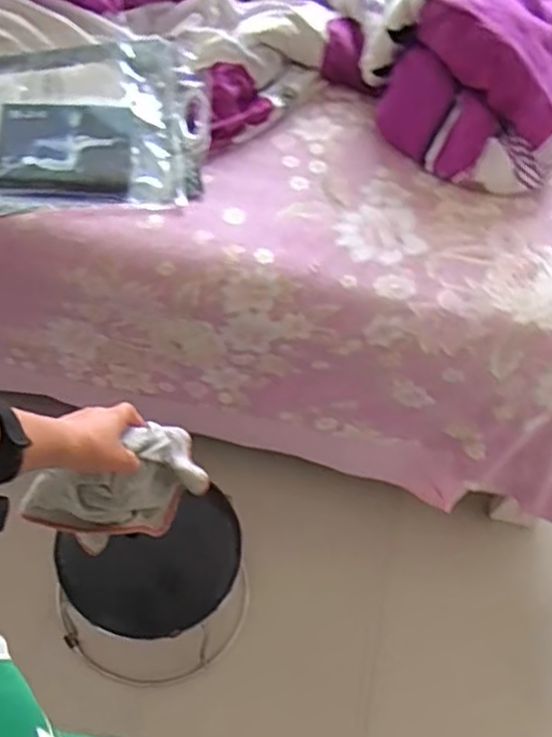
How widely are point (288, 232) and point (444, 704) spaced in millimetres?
844

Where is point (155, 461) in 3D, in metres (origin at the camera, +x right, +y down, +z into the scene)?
(-0.123, 0.096, 0.707)

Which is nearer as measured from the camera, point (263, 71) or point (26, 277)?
point (26, 277)

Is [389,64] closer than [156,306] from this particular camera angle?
No

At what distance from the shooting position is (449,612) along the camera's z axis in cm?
123.9

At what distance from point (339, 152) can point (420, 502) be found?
620 millimetres

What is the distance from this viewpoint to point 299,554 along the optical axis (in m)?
1.266

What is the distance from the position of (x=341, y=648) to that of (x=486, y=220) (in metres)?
0.755

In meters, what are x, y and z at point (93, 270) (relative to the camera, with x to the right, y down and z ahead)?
(-0.275, -0.145, 1.070)

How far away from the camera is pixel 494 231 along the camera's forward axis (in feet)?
3.604

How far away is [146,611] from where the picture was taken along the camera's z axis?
3.235ft

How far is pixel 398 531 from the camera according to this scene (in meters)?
1.268

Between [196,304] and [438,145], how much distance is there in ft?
1.485

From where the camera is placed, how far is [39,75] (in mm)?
1182

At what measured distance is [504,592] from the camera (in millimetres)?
1303

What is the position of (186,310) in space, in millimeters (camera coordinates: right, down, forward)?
(-134, -83, 1059)

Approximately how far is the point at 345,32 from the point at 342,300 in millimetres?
488

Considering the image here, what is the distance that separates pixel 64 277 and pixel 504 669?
101.1 centimetres

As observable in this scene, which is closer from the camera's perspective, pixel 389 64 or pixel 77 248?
pixel 77 248

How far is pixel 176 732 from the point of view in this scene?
3.813 feet

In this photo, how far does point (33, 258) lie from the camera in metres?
1.081
